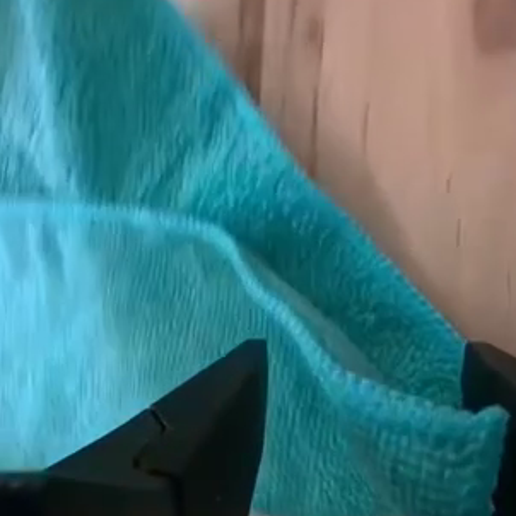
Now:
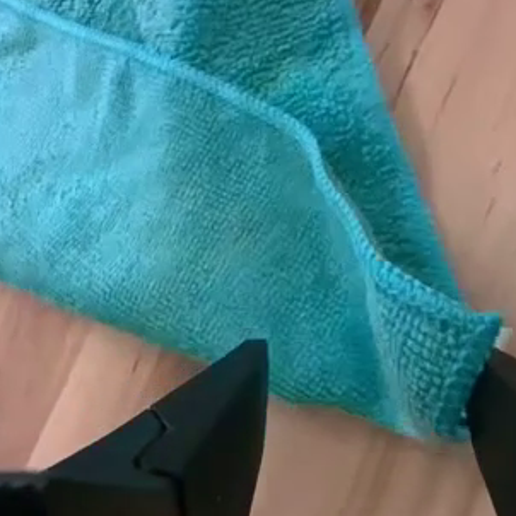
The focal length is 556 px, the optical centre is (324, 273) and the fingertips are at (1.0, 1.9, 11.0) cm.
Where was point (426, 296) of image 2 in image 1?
[409, 407]
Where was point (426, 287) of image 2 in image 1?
[407, 396]
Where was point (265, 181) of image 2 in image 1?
[210, 297]
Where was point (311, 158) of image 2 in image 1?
[235, 264]
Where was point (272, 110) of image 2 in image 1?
[185, 220]
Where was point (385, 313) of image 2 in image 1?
[363, 435]
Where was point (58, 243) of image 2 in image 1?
[43, 432]
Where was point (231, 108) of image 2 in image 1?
[148, 233]
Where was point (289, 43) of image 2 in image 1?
[182, 140]
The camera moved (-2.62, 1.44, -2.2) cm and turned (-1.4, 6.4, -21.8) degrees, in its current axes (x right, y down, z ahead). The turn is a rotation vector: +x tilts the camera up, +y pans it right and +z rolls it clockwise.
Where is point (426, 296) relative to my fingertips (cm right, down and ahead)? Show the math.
In image 1: (409, 407)
Lens distortion: small
With the camera's turn undone = (409, 407) rotated by (1.4, -6.4, 21.8) degrees = (295, 402)
Parallax in x = 295 - 426 = -131 px
Pixels from centre = 295 - 324 = -29 px
Depth = (focal length · move right - pixels from centre · move ahead) / parallax = (556 · (-2.62) - (-29) · (-2.2)) / (-131) = (-1456.72 - 63.8) / (-131) = -1520.52 / (-131) = 11.6 cm
Right of the camera = (x - centre x) · depth / focal length = (426 - 324) · 11.6 / 556 = 2.1 cm
Down from the camera = (y - centre y) · depth / focal length = (296 - 273) · 11.6 / 556 = 0.5 cm
From the fingertips = (right, down, depth) - fingertips = (2.1, 0.5, 11.6) - (1.0, 1.9, 11.0) = (1.1, -1.4, 0.6) cm
If I closed now, would that point be between the fingertips? maybe
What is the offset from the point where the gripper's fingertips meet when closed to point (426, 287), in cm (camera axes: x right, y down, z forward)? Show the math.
In image 1: (407, 396)
Lens distortion: small
With the camera's turn undone = (407, 396) rotated by (1.4, -6.4, 21.8) degrees = (297, 392)
Parallax in x = 297 - 426 = -129 px
Pixels from centre = 297 - 324 = -27 px
Depth = (focal length · move right - pixels from centre · move ahead) / parallax = (556 · (-2.62) - (-27) · (-2.2)) / (-129) = (-1456.72 - 59.4) / (-129) = -1516.12 / (-129) = 11.8 cm
Right of the camera = (x - centre x) · depth / focal length = (426 - 324) · 11.8 / 556 = 2.2 cm
Down from the camera = (y - centre y) · depth / focal length = (287 - 273) · 11.8 / 556 = 0.3 cm
From the fingertips = (right, down, depth) - fingertips = (2.2, 0.3, 11.8) - (1.0, 1.9, 11.0) = (1.2, -1.6, 0.8) cm
If I closed now, would that point be between the fingertips? maybe
